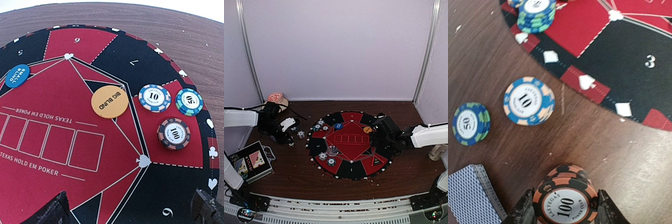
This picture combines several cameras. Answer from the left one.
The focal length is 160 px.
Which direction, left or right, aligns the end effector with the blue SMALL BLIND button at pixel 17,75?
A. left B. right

A

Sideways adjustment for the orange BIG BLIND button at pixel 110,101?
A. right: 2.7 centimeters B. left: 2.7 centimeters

B

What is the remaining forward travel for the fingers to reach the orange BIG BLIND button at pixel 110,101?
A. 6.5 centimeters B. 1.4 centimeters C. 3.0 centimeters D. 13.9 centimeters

D

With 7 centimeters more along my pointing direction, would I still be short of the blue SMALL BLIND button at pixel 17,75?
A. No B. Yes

B

